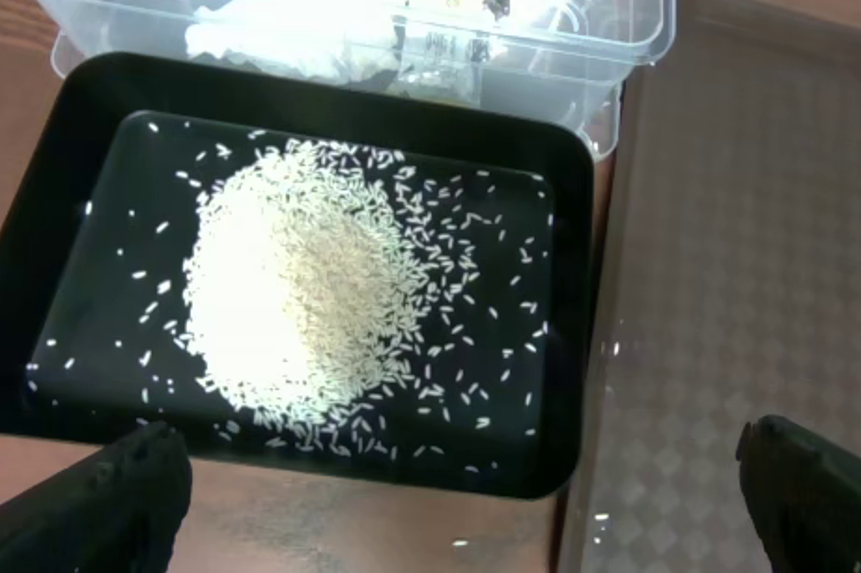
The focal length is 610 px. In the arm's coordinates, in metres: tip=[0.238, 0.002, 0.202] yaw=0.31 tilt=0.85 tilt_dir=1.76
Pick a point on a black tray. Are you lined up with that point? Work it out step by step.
Black tray: pixel (58, 293)
Where the gripper would land if lowered straight down: (396, 472)
Gap right in the image: about -0.172 m
Gap up in the image: about 0.081 m
Image right, in the arm's axes = (cos(yaw), sin(yaw)) = (cos(0.31), sin(0.31)) = (0.952, 0.305)
Image up, in the arm's axes = (-sin(yaw), cos(yaw)) = (-0.305, 0.952)
Move = gap right * image right + gap up * image up = -0.172 * (0.952, 0.305) + 0.081 * (-0.305, 0.952) = (-0.188, 0.025) m
Target = tip + move = (0.238, 0.002) + (-0.188, 0.025) = (0.050, 0.027) m
Length of the move = sqrt((-0.188)^2 + 0.025^2) = 0.190 m
Lined up (within 0.02 m)? 0.190 >= 0.02, so no
